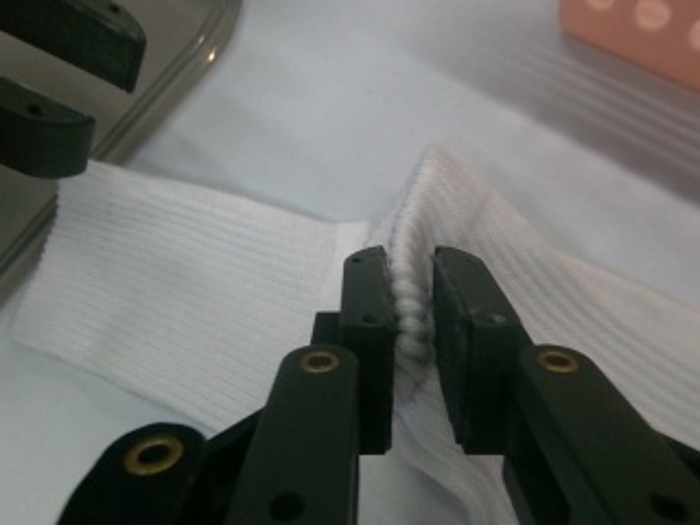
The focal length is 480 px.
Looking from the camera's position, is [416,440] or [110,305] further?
[110,305]

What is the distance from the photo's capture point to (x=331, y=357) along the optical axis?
2.84 inches

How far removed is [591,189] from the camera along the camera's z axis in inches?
5.21

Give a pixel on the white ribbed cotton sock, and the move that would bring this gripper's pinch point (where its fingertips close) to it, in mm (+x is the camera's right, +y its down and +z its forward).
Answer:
[180,272], offset (-71, -3, 51)

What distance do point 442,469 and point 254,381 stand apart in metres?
0.065

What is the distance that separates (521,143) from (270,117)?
0.089 meters

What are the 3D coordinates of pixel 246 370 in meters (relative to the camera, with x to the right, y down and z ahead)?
(-0.031, 0.032, 0.143)

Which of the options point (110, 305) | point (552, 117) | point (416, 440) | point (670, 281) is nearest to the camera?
point (416, 440)

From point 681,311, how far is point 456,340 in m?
0.075

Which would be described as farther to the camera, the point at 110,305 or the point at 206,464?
the point at 110,305

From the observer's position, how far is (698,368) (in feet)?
0.299

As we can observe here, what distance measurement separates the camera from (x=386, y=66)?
16.7cm

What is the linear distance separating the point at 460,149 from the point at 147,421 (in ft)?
0.425

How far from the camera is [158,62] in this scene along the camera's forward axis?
197mm

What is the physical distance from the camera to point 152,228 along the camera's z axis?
0.172 metres

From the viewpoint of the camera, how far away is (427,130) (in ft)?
0.506

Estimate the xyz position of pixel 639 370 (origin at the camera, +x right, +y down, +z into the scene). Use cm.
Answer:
(5.9, 2.2, 9.4)

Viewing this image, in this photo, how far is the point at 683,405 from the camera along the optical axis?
0.090 metres
